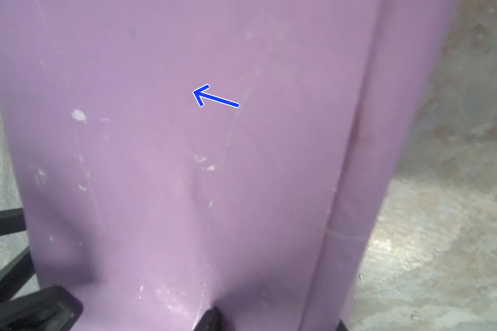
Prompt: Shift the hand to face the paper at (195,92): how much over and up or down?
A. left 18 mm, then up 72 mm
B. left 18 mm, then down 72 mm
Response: A.

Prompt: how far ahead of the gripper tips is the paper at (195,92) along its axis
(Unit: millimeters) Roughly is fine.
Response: 7 mm

